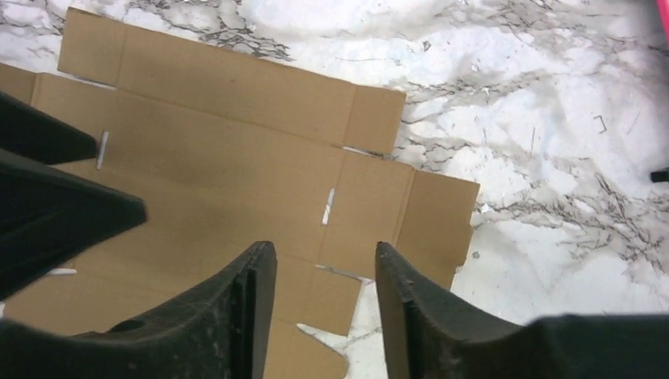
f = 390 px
Operator: Judge whether the point at x=280, y=244 lies more than 500 millimeters away from the camera. Answer yes or no.
Robot: no
Operator: Guess how far the point at x=169, y=135 is from the lens.
Robot: 296 millimeters
Operator: Give me the direct distance from the point at x=115, y=314 to the point at x=280, y=244.
Robot: 138 millimeters
Operator: Work out how far the point at x=438, y=207 is from the camera's viewpoint.
Robot: 303 millimeters
